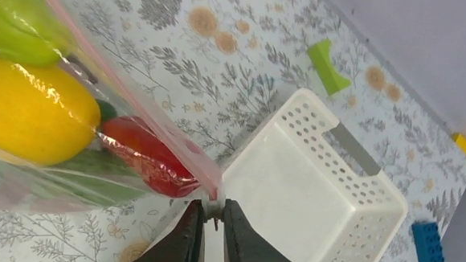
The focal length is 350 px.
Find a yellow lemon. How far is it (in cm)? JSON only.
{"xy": [20, 108], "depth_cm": 18.2}
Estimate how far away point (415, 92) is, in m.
0.585
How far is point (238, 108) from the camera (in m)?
0.463
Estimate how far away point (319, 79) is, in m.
0.516
